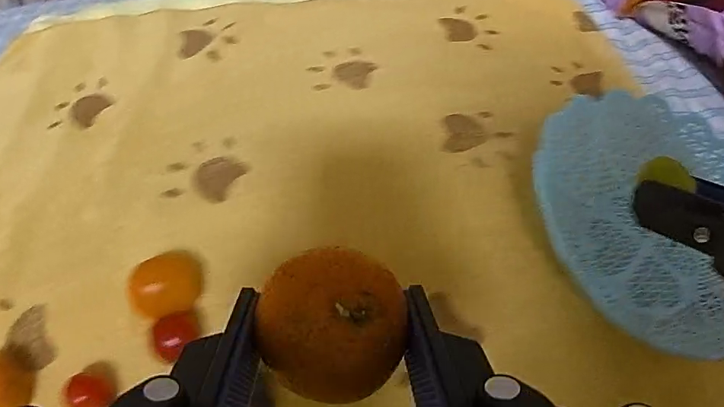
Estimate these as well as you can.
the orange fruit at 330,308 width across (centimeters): 3.4
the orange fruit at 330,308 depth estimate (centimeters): 9.8
